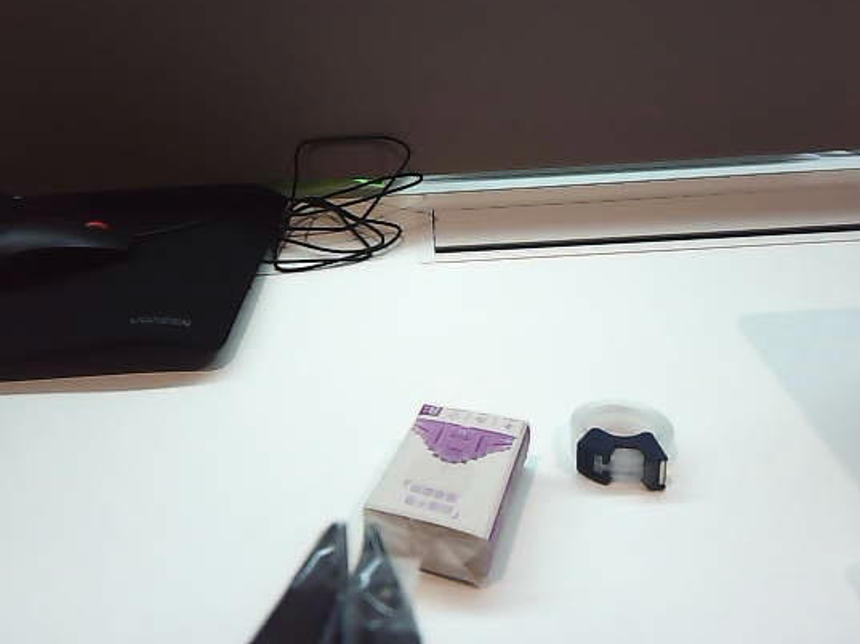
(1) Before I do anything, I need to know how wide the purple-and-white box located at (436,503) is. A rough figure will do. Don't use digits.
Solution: five centimetres
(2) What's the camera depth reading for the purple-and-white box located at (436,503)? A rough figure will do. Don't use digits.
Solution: twenty-nine centimetres
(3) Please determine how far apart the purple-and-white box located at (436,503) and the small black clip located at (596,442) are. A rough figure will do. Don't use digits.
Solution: nine centimetres
